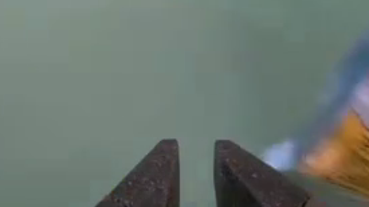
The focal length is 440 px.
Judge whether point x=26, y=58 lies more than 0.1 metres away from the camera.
Yes
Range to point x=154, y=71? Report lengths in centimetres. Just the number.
19.6
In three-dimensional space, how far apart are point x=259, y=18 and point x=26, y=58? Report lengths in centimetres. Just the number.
11.9
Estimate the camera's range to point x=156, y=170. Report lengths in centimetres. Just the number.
8.6
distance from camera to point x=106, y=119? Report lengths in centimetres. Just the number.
18.2
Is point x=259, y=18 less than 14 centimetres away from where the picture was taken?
No
